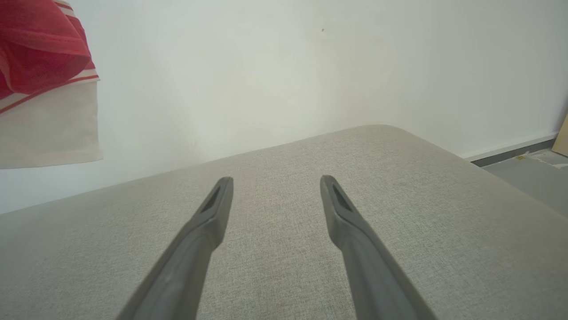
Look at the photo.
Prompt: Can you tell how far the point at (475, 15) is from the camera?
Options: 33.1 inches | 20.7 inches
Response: 20.7 inches

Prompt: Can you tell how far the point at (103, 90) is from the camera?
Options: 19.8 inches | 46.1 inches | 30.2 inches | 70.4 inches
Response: 19.8 inches

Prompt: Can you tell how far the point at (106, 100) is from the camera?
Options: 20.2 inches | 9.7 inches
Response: 20.2 inches

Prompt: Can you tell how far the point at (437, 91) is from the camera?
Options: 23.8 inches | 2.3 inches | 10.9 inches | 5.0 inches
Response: 23.8 inches

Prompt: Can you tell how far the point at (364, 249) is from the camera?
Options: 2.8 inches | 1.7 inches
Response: 2.8 inches

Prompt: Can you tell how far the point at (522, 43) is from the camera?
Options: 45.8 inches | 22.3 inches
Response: 22.3 inches

